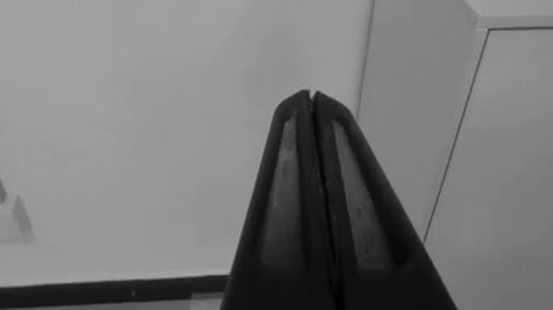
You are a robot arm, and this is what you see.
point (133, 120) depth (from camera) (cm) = 74.2
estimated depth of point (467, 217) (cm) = 49.6
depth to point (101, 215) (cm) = 87.2
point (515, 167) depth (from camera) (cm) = 45.6
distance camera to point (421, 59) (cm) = 48.4
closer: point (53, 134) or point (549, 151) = point (549, 151)
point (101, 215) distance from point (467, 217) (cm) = 60.9
